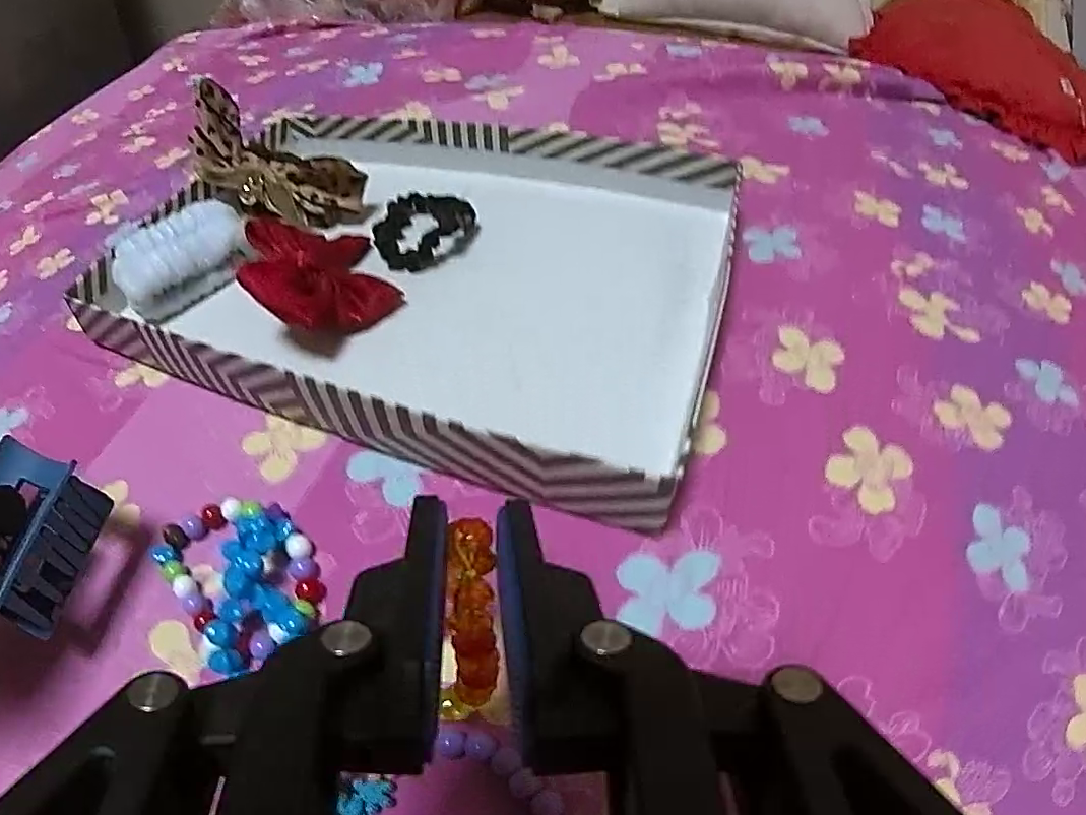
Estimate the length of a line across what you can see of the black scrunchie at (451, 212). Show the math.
Physical span ≈ 5.7 cm
Opposite edges: (377, 250), (469, 204)
Apparent span = √((469 − 377)² + (250 − 204)²) = 103 px
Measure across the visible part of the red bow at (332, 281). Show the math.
Physical span ≈ 8.1 cm
Opposite edges: (241, 266), (403, 294)
Apparent span = √((403 − 241)² + (294 − 266)²) = 164 px
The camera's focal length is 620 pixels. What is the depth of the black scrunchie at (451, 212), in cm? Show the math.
Distance = focal length × physical span ÷ apparent span = 620 × 5.7 ÷ 103 = 34.3 cm
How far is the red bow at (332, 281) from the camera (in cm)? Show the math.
Distance = focal length × physical span ÷ apparent span = 620 × 8.1 ÷ 164 = 30.6 cm
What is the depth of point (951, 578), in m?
0.166
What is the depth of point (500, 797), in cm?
14.8
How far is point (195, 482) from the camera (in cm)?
24.8
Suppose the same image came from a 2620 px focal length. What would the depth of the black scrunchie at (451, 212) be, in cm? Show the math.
Distance = focal length × physical span ÷ apparent span = 2620 × 5.7 ÷ 103 = 145.0 cm
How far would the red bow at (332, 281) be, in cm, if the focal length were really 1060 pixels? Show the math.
Distance = focal length × physical span ÷ apparent span = 1060 × 8.1 ÷ 164 = 52.4 cm
